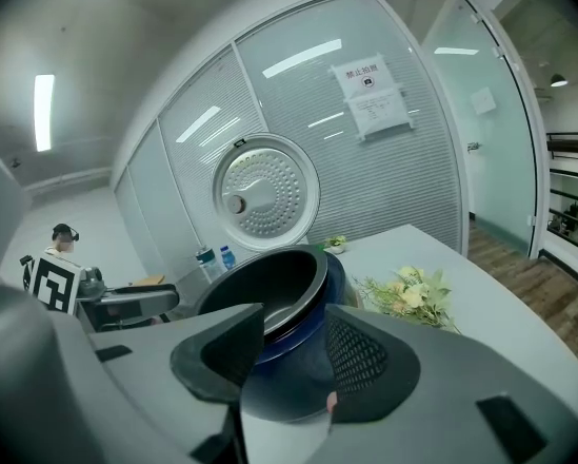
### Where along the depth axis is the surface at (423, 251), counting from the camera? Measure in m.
0.455 metres

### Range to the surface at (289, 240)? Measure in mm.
356 millimetres

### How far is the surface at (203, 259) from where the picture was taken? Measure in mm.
557 millimetres

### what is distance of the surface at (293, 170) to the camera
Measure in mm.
323 millimetres

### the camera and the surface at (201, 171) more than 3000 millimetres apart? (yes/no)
no

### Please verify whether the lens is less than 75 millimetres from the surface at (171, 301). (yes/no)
no

